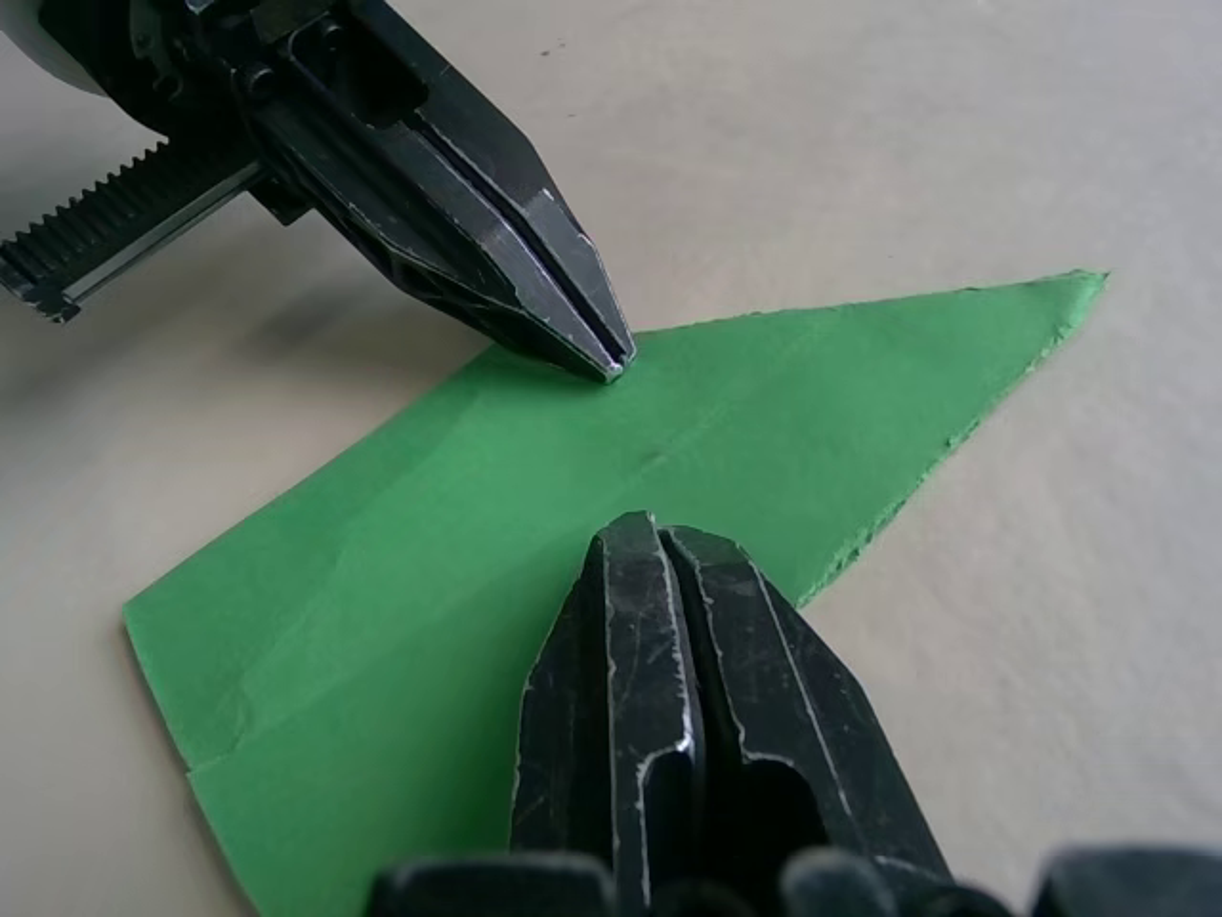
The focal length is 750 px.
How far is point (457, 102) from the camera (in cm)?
12.2
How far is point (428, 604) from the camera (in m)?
0.11
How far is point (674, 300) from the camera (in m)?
0.13
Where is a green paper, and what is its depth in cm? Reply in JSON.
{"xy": [337, 654], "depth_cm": 10.7}
